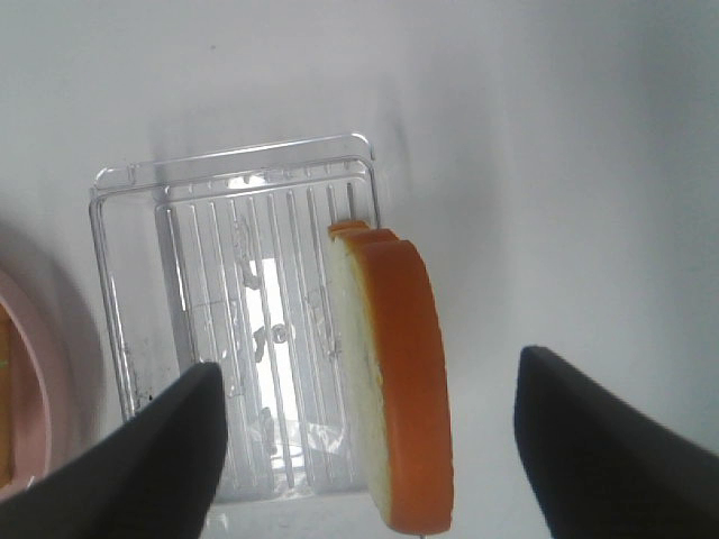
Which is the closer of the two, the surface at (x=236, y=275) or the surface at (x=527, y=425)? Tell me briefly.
The surface at (x=527, y=425) is closest.
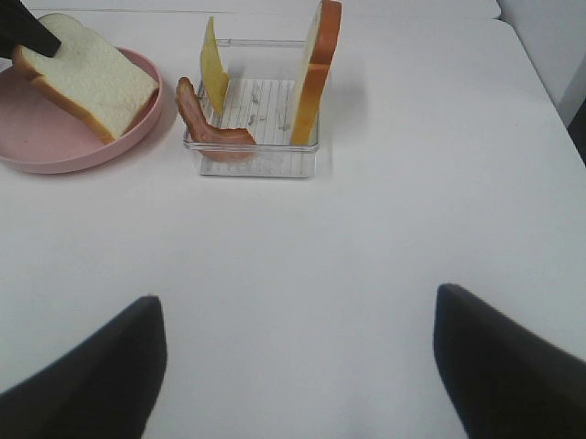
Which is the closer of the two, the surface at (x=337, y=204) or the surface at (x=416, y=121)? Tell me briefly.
The surface at (x=337, y=204) is closest.
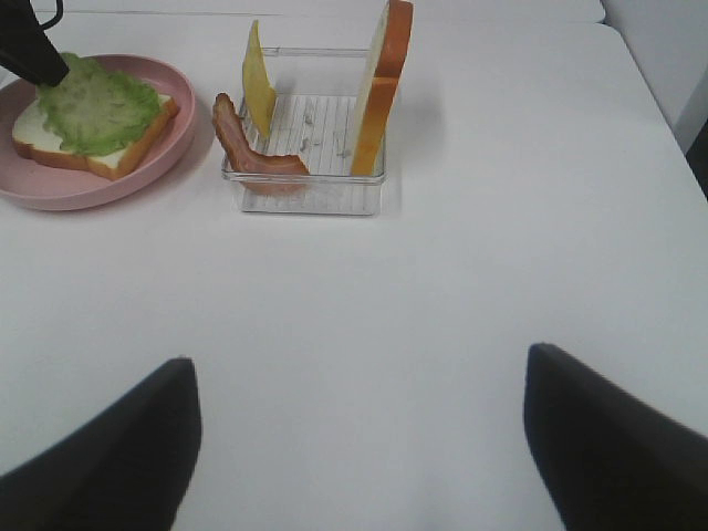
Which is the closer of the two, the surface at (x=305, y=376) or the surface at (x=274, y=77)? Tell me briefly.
The surface at (x=305, y=376) is closest.
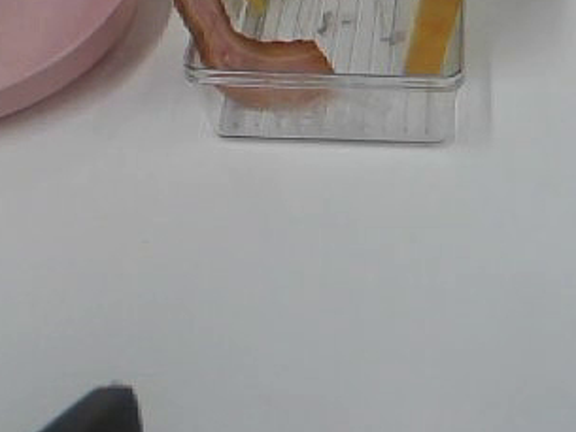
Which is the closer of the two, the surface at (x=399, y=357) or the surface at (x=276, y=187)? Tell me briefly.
The surface at (x=399, y=357) is closest.
